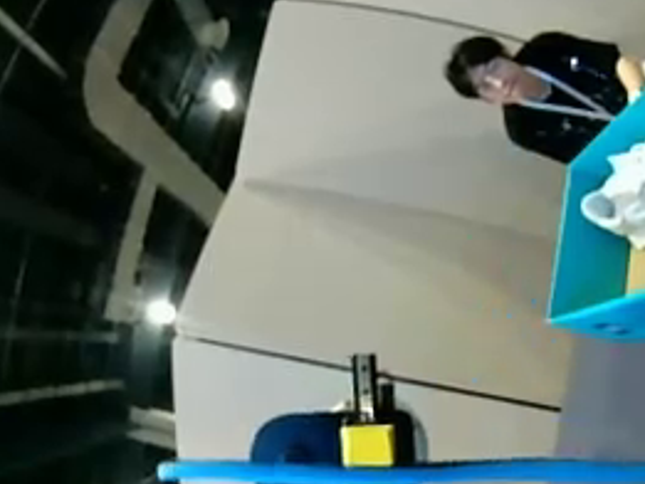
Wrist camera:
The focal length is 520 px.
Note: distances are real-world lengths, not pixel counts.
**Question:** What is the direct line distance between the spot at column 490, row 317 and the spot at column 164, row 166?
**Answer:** Just about 456.0 centimetres.

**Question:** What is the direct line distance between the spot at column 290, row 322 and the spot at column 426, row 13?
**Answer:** Just about 133.9 centimetres.

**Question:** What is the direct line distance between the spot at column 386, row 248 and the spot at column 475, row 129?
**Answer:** Just about 60.0 centimetres.

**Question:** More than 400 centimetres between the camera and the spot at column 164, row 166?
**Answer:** Yes

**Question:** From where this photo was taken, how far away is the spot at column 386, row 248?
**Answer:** Its depth is about 200.0 centimetres.

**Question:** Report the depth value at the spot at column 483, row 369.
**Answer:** Close to 173.2 centimetres.

